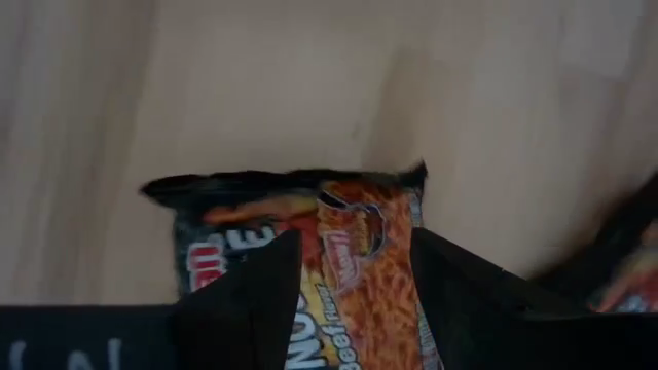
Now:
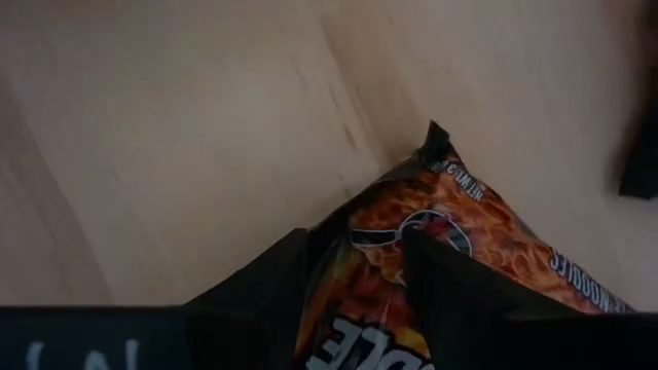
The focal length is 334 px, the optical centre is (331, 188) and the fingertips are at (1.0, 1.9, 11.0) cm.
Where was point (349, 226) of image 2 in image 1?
[321, 186]
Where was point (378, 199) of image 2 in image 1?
[351, 182]
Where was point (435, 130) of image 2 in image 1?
[420, 169]
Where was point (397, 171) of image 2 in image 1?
[376, 175]
